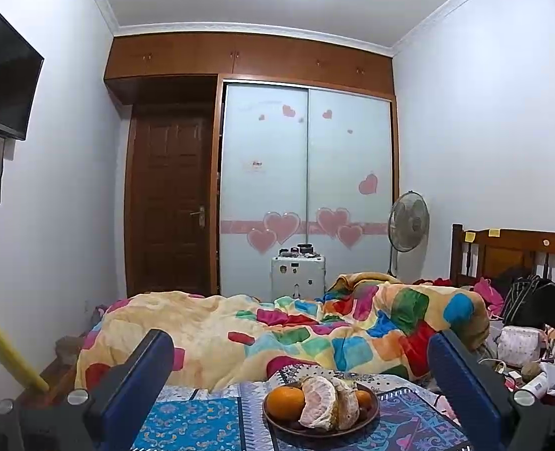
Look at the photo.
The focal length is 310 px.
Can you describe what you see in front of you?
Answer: I see a bedroom with a plate of fruit on patterned cloth between my gripper's dark fingers, a colorful blanket behind it, and a standing fan, a wooden door and a wardrobe with heart decorations in the background.
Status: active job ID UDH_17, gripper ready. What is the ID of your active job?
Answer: UDH_17
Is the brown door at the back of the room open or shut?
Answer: The brown door is shut.
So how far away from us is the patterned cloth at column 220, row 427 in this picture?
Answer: 0.41 meters
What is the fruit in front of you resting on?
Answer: The fruit is on a dark round plate.
